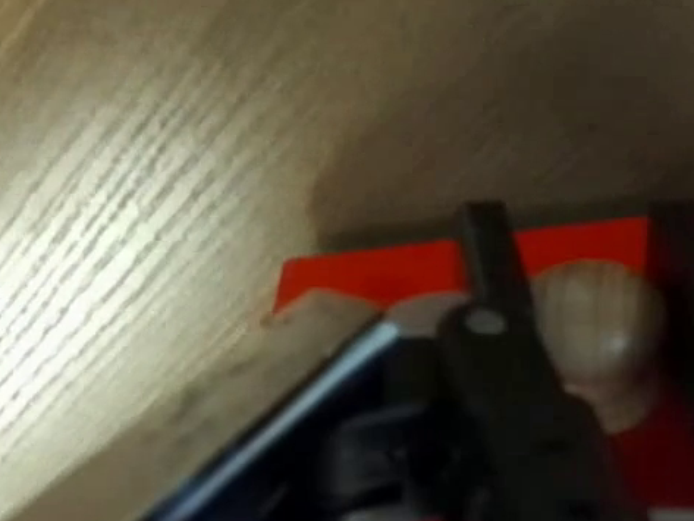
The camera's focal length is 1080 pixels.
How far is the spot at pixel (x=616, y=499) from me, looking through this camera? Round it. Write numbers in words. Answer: Four inches
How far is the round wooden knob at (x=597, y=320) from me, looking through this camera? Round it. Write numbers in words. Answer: Five inches
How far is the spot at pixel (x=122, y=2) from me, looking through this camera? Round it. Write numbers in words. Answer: Eight inches
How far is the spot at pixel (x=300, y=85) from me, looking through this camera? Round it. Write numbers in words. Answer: Eight inches
